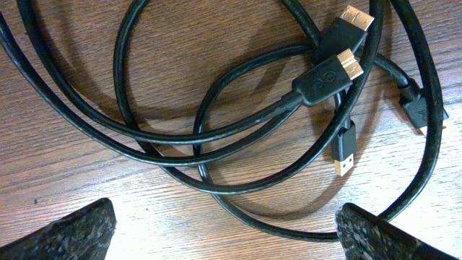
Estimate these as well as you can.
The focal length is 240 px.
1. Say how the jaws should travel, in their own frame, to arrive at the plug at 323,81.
4.0 centimeters to the right, 4.7 centimeters up and 2.9 centimeters forward.
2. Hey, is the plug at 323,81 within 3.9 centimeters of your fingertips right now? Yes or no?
No.
